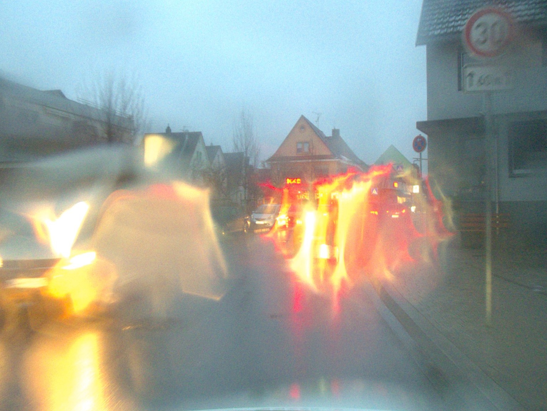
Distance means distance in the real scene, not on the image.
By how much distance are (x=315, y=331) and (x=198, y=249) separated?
66.5 ft

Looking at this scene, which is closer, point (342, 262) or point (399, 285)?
point (399, 285)

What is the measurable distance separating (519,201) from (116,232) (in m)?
12.5

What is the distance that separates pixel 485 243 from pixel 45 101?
37941mm

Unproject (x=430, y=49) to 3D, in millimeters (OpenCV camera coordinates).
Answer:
(1914, -1817, 6753)

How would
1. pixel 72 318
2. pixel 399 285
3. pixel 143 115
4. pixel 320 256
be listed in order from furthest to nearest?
pixel 143 115
pixel 320 256
pixel 399 285
pixel 72 318

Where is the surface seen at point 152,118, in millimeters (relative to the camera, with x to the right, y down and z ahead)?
(-4127, -2826, 18789)

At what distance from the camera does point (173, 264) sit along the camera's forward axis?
461 inches

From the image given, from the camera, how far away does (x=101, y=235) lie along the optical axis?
859 centimetres

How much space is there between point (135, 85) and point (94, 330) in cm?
1244

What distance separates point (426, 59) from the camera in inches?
266

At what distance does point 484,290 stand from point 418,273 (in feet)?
8.51

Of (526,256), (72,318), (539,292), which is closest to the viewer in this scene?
(72,318)

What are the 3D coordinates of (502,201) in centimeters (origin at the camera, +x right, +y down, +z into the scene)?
(691, -11, 1675)

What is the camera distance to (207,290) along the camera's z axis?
994 centimetres

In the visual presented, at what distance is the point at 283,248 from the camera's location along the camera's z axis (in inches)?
701

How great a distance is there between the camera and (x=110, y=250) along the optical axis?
842 centimetres

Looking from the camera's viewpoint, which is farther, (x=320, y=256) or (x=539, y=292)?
(x=320, y=256)

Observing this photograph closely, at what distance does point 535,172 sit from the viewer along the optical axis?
54.1 feet

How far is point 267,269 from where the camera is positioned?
13.1 m

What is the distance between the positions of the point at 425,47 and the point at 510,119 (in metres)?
11.3

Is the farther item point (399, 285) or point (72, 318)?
point (399, 285)

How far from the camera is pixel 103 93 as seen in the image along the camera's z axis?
61.7ft
